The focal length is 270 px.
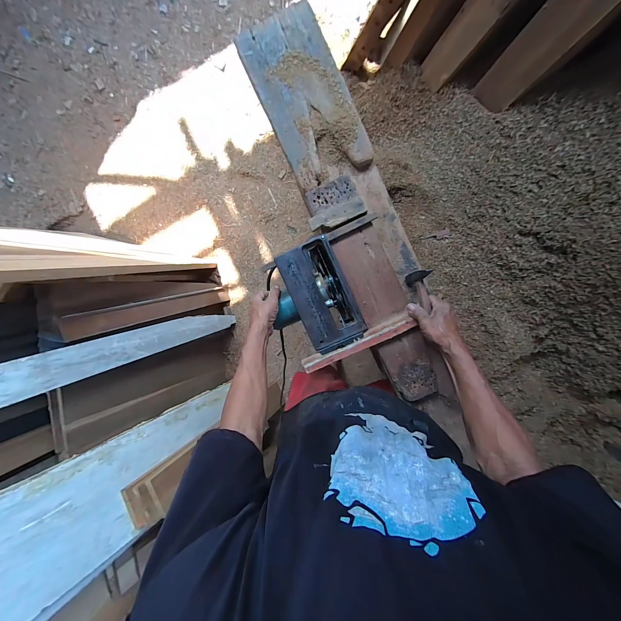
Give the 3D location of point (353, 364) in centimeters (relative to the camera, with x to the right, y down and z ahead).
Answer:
(22.2, 27.4, 137.2)

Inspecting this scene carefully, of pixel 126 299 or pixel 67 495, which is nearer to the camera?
pixel 67 495

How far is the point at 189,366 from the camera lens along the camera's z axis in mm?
1116

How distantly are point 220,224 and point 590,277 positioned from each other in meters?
1.453

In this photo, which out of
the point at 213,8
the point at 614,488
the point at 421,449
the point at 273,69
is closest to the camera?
the point at 421,449

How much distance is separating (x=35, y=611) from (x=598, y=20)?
5.591 ft

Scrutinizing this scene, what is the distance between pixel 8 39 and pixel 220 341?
2221 mm

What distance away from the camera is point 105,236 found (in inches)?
58.52

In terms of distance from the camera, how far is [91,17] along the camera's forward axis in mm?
1457

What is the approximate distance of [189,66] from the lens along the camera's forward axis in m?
1.413

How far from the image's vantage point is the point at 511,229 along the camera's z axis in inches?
31.37

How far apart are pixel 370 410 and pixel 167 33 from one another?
6.771ft

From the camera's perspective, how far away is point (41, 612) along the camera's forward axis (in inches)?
23.00

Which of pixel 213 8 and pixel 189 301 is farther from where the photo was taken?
pixel 213 8

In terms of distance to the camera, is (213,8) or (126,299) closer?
(126,299)

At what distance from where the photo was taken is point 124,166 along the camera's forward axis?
1478mm

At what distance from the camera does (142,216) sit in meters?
1.450

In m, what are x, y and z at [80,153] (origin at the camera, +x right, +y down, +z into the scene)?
(-1.302, -0.890, 1.517)

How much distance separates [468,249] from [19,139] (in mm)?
2482

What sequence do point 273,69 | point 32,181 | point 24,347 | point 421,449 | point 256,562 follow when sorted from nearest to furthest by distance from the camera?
1. point 256,562
2. point 421,449
3. point 273,69
4. point 24,347
5. point 32,181

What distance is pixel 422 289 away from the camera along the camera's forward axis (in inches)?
23.26

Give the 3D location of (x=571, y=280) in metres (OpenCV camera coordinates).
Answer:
(0.738, -0.084, 0.757)

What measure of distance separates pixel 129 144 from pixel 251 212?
792mm
